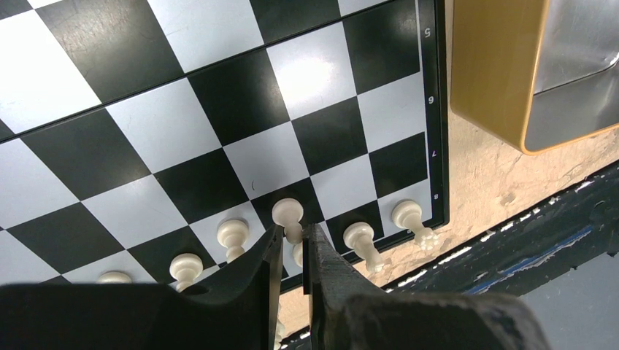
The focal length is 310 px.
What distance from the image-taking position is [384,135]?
0.506 feet

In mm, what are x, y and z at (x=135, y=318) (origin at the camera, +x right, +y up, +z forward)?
(-18, -14, 31)

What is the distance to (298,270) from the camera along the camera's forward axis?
189mm

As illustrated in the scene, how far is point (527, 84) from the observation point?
4.72 inches

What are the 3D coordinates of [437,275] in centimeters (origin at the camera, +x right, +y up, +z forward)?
(10.1, -8.0, 25.6)

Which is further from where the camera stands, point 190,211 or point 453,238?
point 453,238

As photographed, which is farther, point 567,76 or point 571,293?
point 571,293

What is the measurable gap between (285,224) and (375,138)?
62 millimetres

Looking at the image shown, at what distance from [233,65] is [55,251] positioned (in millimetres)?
116

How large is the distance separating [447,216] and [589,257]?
0.22 meters

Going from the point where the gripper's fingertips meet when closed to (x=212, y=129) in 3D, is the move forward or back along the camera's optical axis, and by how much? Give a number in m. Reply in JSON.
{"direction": "back", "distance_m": 0.019}

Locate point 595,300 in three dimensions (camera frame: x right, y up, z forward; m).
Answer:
(0.326, -0.141, 0.360)

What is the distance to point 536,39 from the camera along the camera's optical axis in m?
0.11

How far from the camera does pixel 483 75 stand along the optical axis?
140mm

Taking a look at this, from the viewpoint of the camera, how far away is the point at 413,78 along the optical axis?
0.467 ft

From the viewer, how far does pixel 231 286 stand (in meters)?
0.07

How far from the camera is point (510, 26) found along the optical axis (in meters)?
0.12

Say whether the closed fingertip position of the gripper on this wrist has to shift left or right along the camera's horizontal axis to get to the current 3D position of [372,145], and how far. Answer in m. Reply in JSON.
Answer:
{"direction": "right", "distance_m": 0.037}

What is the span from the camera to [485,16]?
4.97 inches

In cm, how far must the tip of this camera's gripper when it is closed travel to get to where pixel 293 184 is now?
2.3

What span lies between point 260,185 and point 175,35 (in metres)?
0.07

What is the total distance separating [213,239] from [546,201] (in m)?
0.25

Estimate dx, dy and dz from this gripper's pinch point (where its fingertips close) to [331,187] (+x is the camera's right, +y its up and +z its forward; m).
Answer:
(0.017, 0.020, 0.014)

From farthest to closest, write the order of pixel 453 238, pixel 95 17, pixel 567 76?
pixel 453 238 → pixel 567 76 → pixel 95 17

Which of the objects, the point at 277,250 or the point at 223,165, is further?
the point at 223,165

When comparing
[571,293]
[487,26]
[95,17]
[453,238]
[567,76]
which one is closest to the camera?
[95,17]

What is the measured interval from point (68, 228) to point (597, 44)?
28.7 centimetres
